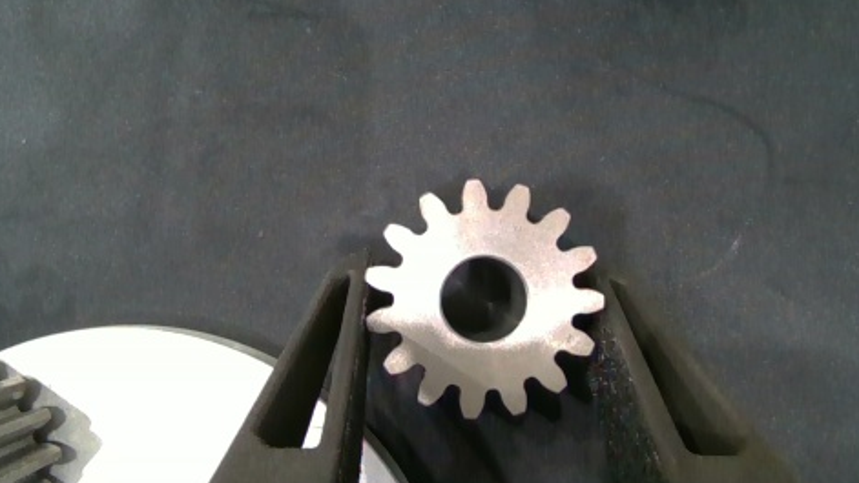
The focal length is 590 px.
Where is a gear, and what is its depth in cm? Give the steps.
Position in the image: (484, 343)
Endpoints: (394, 299), (602, 299)
Apparent span = 602 − 394 = 208 px
Actual span ≈ 3.9 cm
Depth = focal length × actual span ÷ apparent span = 590 × 3.9 ÷ 208 = 11.1 cm
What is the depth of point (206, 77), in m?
0.13
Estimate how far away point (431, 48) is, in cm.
12.6
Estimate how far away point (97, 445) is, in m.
0.12
